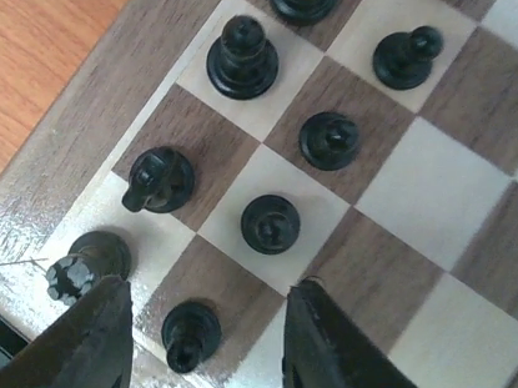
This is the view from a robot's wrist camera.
Is the black pawn at (402, 55) found on the right side of the jaws from the camera's view? (Y/N)
Y
wrist camera: gripper needs up or down to point at the black pawn at (402, 55)?
up
Sideways move to line up with the board at (454, 241), please. [m] Leave out the unit. Count right as positive.
+0.064
what's the forward distance to the black pawn at (402, 55) from the fingertips along the tool axis
[m] Leave out the unit.
0.047
What is the depth gap between the gripper fingertips and the board at (454, 241), along the approach direction only (m)? Leave out the unit.
0.034
